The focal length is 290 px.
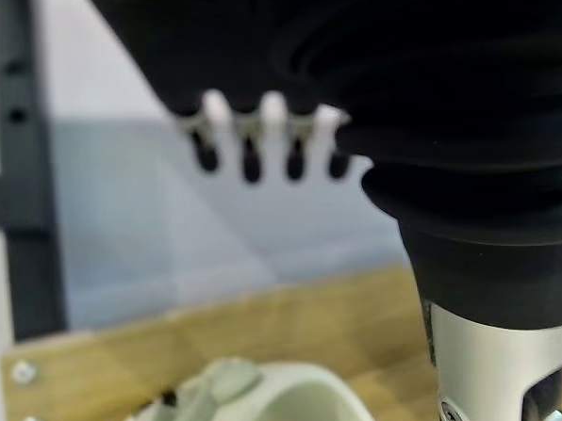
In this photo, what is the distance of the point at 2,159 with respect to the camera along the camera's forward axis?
0.255 metres

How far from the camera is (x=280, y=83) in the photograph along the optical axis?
0.288 ft

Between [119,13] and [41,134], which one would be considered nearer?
[119,13]

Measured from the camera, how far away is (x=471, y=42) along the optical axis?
0.168 feet

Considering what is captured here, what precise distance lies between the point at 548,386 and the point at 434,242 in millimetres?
76

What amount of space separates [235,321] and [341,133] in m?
0.208

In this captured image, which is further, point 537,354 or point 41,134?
point 41,134

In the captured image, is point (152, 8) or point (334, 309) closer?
point (152, 8)

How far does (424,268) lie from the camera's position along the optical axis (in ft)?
0.312

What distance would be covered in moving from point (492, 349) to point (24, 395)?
269 mm

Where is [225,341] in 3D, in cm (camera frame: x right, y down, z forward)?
(-4.5, 10.8, 24.0)

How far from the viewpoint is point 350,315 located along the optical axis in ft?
0.917

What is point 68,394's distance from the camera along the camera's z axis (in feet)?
0.657

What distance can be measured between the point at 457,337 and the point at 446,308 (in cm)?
1.2

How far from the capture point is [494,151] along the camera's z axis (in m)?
0.056

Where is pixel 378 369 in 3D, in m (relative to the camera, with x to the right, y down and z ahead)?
(0.096, 0.157, 0.281)

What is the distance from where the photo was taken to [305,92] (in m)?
0.094
